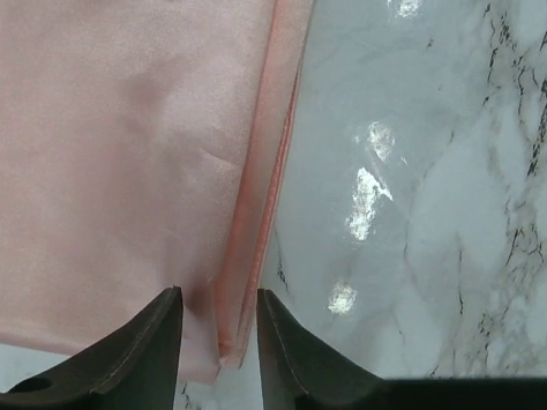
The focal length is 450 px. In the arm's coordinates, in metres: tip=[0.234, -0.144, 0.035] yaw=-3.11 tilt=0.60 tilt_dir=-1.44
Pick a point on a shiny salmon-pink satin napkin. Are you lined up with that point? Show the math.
Shiny salmon-pink satin napkin: pixel (74, 120)
Going straight down, the gripper lands at: (219, 285)
Error right in the image ≈ -0.048 m
Error up in the image ≈ 0.058 m
Image right, in the arm's axes = (cos(yaw), sin(yaw)) = (cos(-3.11), sin(-3.11)) = (-1.000, -0.032)
Image up, in the arm's axes = (-sin(yaw), cos(yaw)) = (0.032, -1.000)
Move = error right × image right + error up × image up = -0.048 × (-1.000, -0.032) + 0.058 × (0.032, -1.000) = (0.050, -0.056) m
Goal = tip + move = (0.234, -0.144) + (0.050, -0.056) = (0.284, -0.200) m
Length of the move = √(0.050² + (-0.056)²) = 0.075 m
Lined up (within 0.02 m)? 0.075 ≥ 0.02, so no
